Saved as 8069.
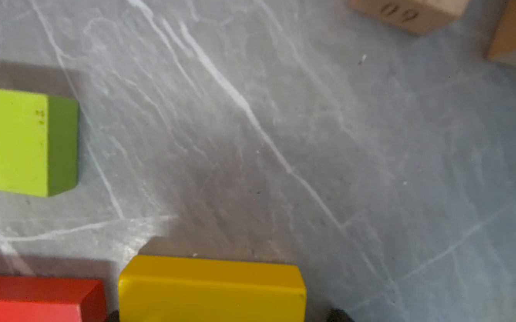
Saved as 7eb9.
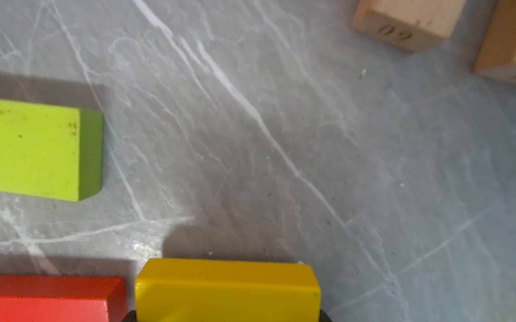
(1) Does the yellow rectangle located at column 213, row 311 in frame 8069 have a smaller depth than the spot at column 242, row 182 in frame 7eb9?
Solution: yes
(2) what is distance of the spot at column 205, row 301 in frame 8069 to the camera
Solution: 0.079 metres
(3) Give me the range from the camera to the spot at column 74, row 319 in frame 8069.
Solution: 0.079 metres
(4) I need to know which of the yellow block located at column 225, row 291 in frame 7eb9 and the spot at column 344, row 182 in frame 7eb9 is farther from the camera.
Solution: the spot at column 344, row 182 in frame 7eb9
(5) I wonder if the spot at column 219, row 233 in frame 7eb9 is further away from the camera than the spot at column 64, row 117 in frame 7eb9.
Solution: yes
